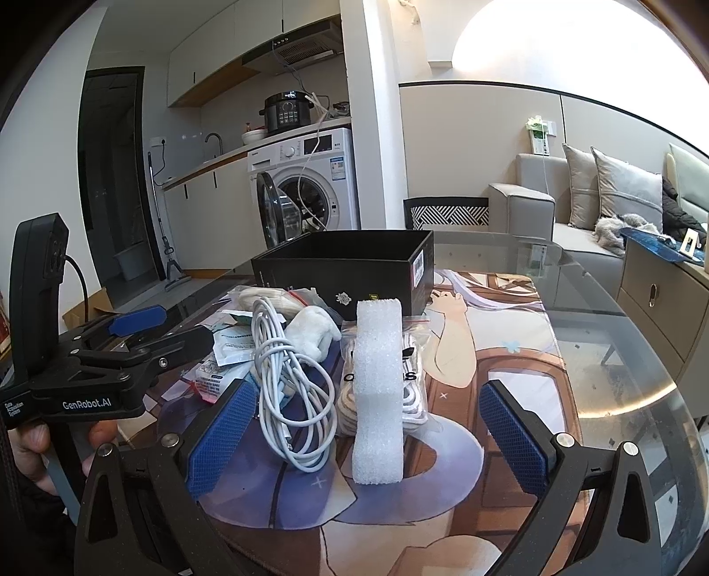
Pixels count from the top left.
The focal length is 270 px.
Of the two, the point at column 464, row 449 and the point at column 181, row 251, which is closest to the camera? Tell me briefly.
Answer: Closer: the point at column 464, row 449
How distant is the point at column 428, row 219 from the point at column 464, row 449? Answer in a sentence.
Answer: I get 166 cm.
what is distance of the point at column 223, row 102 to the camera
Answer in a sentence.
Answer: It's 165 cm away.
What's the camera's distance to the point at column 473, row 258? Tell me briefly.
Answer: Somewhere near 49 cm.
Quick one: depth of the point at column 489, row 204? Tell me briefly.
Answer: Estimated at 139 cm.
For the log: distance between the point at column 473, row 258 and the point at column 181, row 251? Tell me briefly.
Answer: Estimated: 236 cm.
depth check: the point at column 231, row 476 beyond the point at column 428, row 219?
Answer: no
